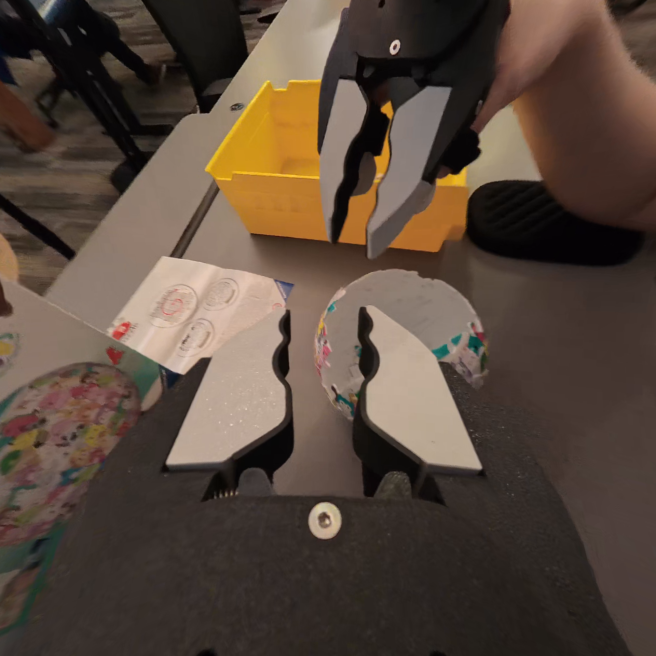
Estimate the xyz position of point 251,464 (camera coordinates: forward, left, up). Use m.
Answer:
(0.066, 0.018, -0.033)

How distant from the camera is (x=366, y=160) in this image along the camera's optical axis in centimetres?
20.1

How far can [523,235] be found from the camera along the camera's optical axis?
0.324 meters

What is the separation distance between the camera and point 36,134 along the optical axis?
201.0 cm

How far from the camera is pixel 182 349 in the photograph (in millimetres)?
320

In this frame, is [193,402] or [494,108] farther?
[494,108]

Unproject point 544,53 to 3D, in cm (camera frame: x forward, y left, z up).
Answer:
(16.0, -12.6, 16.0)

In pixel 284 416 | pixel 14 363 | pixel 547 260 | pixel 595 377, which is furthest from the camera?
pixel 547 260

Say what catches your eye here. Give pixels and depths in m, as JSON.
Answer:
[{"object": "yellow bin", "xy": [280, 156], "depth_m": 0.459}]

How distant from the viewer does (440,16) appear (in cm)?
12.7

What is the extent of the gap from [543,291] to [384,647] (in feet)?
1.208

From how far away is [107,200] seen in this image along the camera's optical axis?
168.5cm

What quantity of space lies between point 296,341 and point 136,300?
230 mm

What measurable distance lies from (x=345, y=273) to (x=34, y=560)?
357 mm

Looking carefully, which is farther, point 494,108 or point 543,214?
point 543,214

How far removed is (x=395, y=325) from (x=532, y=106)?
26.9 cm

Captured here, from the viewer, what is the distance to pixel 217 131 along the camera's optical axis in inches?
21.71

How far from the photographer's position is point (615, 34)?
19.1 centimetres
